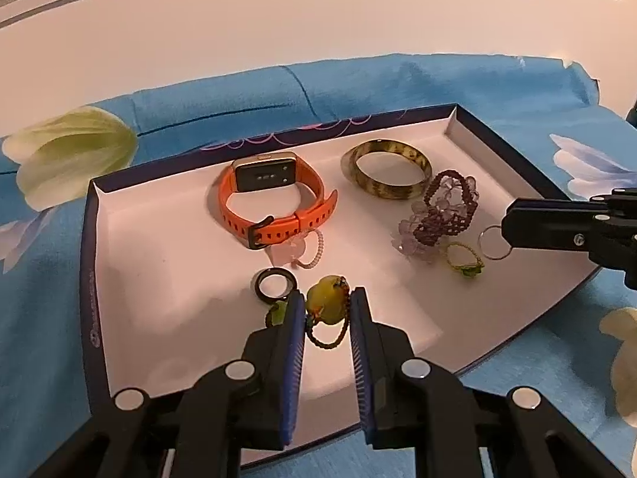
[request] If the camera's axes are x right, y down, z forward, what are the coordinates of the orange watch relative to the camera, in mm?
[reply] [-39, -23, 233]
